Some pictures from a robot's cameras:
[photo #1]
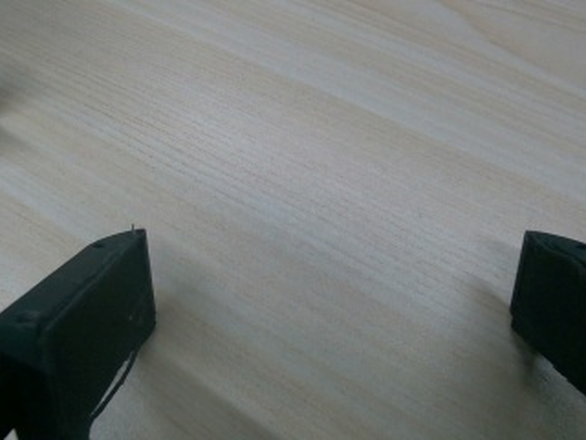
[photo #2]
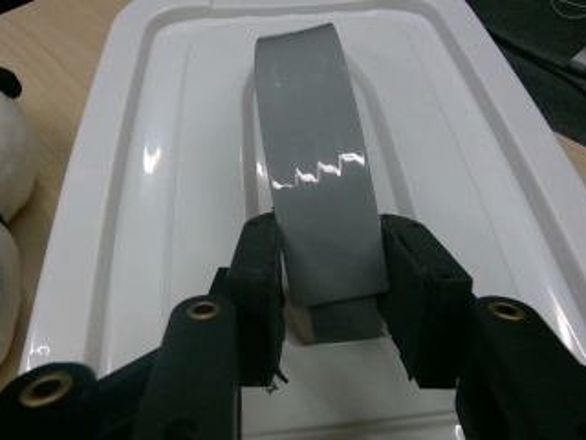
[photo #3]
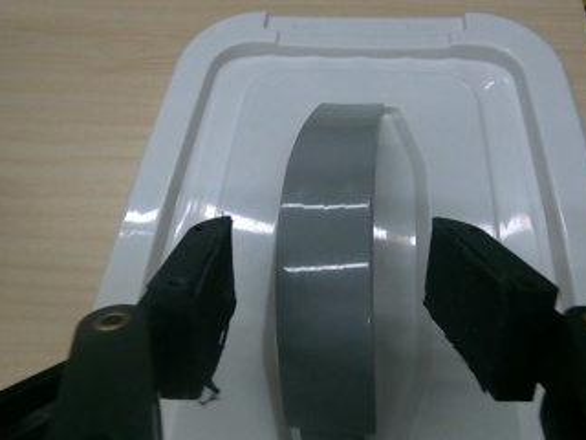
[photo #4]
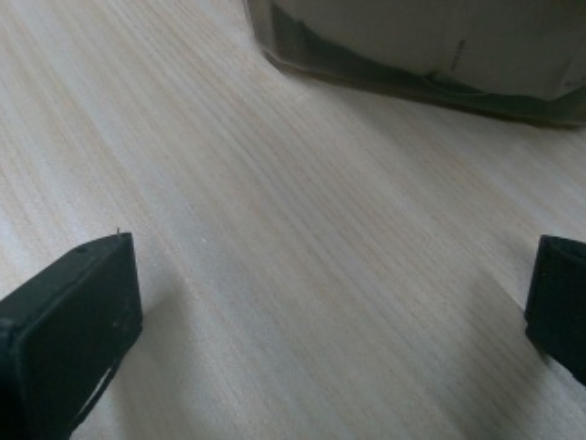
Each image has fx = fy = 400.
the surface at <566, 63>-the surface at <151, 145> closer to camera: the surface at <566, 63>
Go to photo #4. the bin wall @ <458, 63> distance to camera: 0.109 m
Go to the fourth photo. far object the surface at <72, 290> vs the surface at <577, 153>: the surface at <577, 153>
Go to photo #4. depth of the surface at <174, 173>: 0.117 m
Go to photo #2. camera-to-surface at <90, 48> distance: 0.387 m
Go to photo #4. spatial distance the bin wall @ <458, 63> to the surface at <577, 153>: 0.048 m
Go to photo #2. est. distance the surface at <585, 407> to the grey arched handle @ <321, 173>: 0.068 m
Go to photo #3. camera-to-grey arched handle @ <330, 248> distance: 0.103 m
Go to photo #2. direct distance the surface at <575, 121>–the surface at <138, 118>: 1.447 m
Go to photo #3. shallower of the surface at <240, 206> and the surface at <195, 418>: the surface at <195, 418>
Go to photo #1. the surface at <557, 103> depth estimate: 0.132 m
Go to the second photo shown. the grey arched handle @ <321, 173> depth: 0.100 m
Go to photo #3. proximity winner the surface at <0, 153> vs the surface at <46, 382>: the surface at <46, 382>
